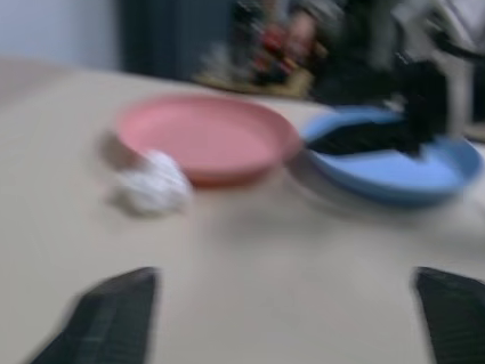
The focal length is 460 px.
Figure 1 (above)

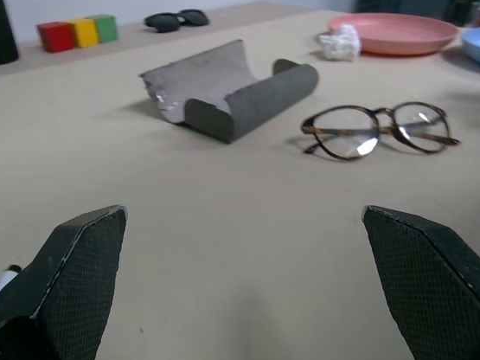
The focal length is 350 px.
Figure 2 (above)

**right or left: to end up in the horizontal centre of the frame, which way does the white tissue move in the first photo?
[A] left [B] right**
[B] right

